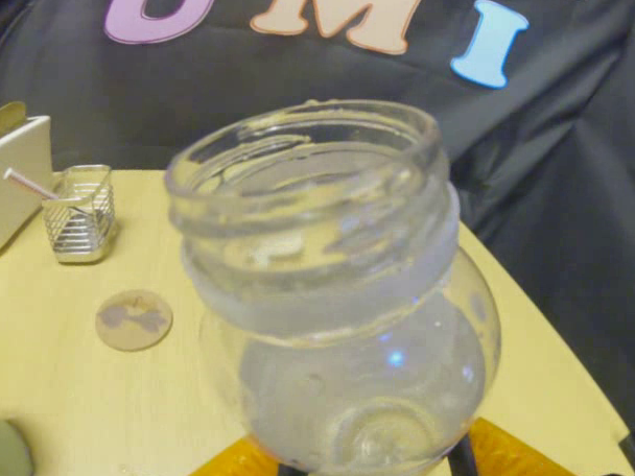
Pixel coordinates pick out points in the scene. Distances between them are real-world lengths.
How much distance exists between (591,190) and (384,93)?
65.5cm

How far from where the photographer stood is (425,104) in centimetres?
74.3

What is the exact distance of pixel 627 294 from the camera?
0.631m

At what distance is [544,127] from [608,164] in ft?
0.739

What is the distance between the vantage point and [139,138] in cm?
71.0

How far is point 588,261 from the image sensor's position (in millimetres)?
745

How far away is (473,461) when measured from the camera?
79mm

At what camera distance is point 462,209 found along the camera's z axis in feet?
2.874

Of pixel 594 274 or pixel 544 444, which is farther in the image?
pixel 594 274

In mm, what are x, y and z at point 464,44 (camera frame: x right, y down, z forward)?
(312, -557, 649)

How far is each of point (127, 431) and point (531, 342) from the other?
1.672 feet

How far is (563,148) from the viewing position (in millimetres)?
818

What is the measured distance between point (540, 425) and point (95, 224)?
1.996ft

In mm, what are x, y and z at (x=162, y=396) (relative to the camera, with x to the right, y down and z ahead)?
(-147, 151, 253)

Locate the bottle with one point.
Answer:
(346,313)

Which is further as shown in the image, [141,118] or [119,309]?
[141,118]

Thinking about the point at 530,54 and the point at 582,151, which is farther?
the point at 582,151

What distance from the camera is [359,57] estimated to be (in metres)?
0.668
